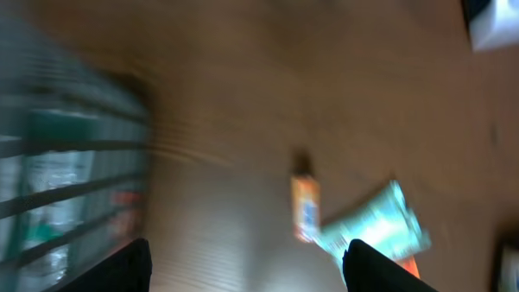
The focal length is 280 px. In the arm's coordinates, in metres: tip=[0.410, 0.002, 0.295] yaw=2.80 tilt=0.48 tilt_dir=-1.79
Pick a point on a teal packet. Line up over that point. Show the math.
Teal packet: at (376, 222)
Where the gripper would land: (257, 184)
Offset right in the picture ~ 0.165 m
Offset up in the picture ~ -0.050 m
Picture right, in the arm's axes = (cos(yaw), sin(yaw)) = (cos(2.80), sin(2.80)) = (-0.942, 0.335)
Picture up, in the arm's axes = (-sin(yaw), cos(yaw)) = (-0.335, -0.942)
Move = offset right * picture right + offset up * picture up = 0.165 * (-0.942, 0.335) + (-0.050) * (-0.335, -0.942) = (-0.139, 0.102) m
New position = tip + move = (0.410, 0.002) + (-0.139, 0.102) = (0.271, 0.104) m
Length of the move = sqrt((-0.139)**2 + 0.102**2) = 0.172 m
Lined up already (within 0.02 m)? 0.172 >= 0.02, so no
